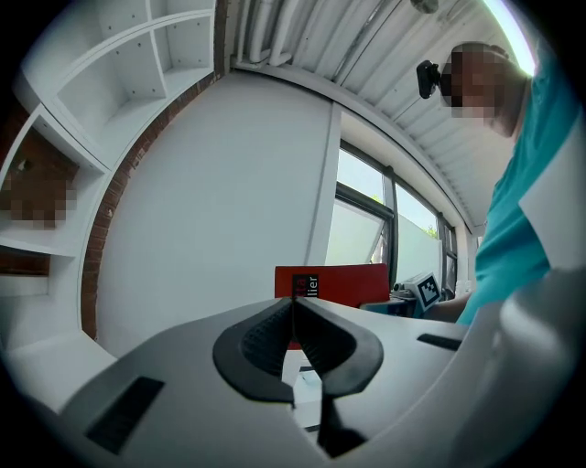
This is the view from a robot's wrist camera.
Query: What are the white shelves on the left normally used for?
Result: Storing or displaying things
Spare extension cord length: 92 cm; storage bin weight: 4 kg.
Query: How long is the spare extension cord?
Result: 92 cm
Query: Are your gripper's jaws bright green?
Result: No, they're black.
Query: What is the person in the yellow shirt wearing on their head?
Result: The shirt is teal, not yellow; they're wearing a head-mounted device.
Query: What is the distance between the camera and the point at pixel (334, 282)? Reply in plain English.
Result: The camera is 26.2 centimetres from the point at pixel (334, 282).
Query: depth check: the spot at (300, 285) beyond the spot at (404, 247)? (yes/no)
Result: No.
Query: Find the depth of the spot at (407, 308). Reply in plain English.
Result: I'd say 20.8 centimetres.
Query: is the spot at (200, 300) further away than 110 centimetres from cam
(yes/no)
Result: No.
